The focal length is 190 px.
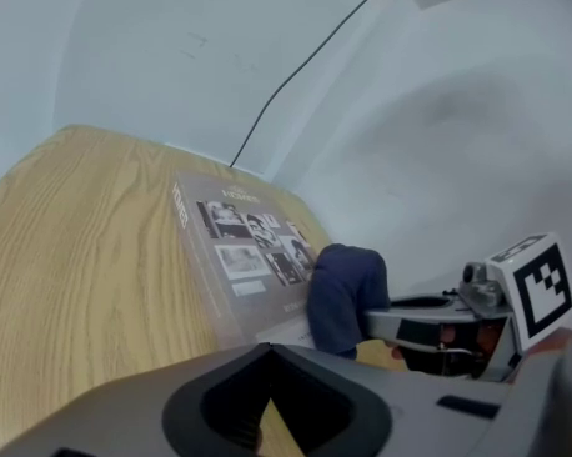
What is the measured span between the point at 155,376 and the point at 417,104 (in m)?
0.62

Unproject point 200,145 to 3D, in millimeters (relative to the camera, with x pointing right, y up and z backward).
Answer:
(-246, 252, -508)

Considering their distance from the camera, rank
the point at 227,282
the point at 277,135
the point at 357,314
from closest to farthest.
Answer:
the point at 227,282, the point at 357,314, the point at 277,135

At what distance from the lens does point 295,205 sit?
1.675 ft

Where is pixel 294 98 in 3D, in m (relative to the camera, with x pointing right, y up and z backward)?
(0.030, 0.389, -0.514)

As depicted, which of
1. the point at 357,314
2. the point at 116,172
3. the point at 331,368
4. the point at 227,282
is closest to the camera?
the point at 331,368

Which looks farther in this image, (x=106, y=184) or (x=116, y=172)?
(x=116, y=172)

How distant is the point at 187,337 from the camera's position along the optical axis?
120 millimetres

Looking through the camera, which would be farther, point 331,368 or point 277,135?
point 277,135

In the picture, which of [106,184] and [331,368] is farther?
[106,184]

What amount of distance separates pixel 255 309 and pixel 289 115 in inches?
22.81

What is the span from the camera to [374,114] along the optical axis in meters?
0.47

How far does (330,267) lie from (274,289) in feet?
0.20

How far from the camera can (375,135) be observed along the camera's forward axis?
461 millimetres

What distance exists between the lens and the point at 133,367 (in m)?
0.08

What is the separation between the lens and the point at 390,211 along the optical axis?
0.41m

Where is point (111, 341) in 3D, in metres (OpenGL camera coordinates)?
(-0.118, -0.074, -0.083)

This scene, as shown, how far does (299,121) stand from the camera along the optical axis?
0.55 m

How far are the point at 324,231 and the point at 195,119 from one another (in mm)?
466

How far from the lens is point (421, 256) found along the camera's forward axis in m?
0.34

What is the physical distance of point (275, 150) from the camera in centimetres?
60.9

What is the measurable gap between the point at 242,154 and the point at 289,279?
1.654ft

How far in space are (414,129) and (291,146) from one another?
33.4 centimetres
